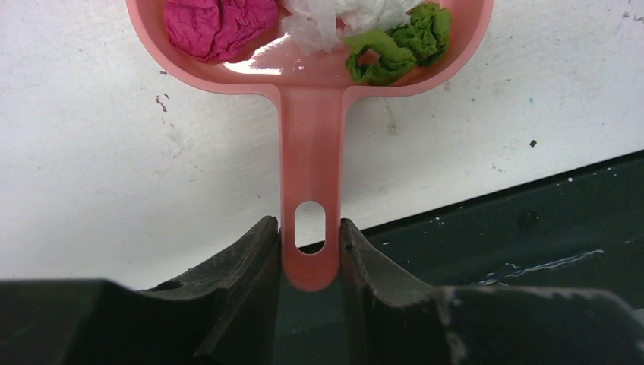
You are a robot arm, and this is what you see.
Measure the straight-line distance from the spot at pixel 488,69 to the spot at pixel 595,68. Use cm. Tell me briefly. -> Roughly 6.1 centimeters.
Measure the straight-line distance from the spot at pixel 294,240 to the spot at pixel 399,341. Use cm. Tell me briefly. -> Roughly 9.7 centimeters.
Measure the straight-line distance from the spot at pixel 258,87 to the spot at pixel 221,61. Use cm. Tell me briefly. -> Roughly 2.9 centimeters.
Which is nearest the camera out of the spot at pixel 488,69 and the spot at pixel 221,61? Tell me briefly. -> Closer: the spot at pixel 221,61
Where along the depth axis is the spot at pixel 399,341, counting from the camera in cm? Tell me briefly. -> I'd estimate 4.0 centimeters.
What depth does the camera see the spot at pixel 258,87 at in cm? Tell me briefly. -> Estimated at 12.5 centimeters.
